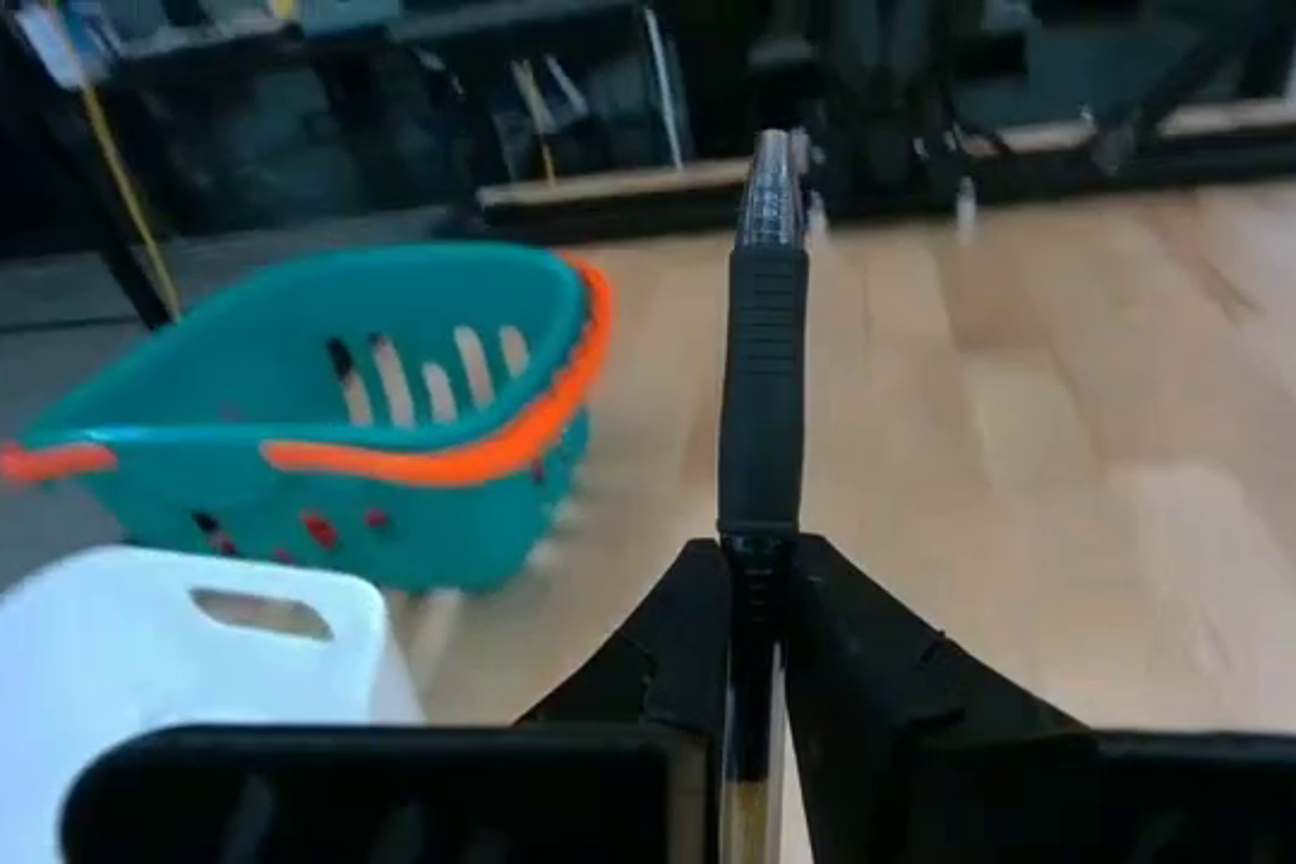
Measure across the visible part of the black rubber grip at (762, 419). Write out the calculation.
True size: about 3.7 cm
Opposite edges: (758, 532), (769, 245)
Apparent size = sqrt((769 - 758)^2 + (532 - 245)^2) = 287 px
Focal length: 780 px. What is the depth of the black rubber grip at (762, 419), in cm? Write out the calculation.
Depth = focal length * true size / apparent size = 780 * 3.7 / 287 = 10.1 cm
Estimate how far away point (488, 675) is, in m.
0.295
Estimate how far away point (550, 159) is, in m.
2.623
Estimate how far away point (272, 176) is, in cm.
325.7
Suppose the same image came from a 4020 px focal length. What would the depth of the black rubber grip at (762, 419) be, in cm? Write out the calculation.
Depth = focal length * true size / apparent size = 4020 * 3.7 / 287 = 51.8 cm
